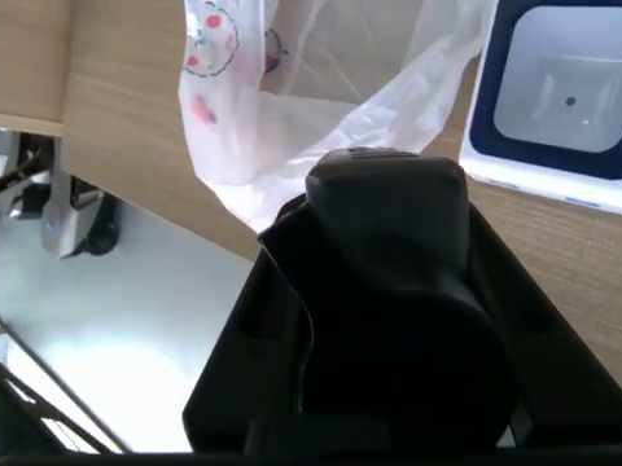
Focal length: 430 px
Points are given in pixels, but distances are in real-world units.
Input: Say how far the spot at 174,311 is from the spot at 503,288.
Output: Roughly 171.5 cm
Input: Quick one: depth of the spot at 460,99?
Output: Roughly 28.8 cm
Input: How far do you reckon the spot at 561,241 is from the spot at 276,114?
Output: Roughly 23.9 cm
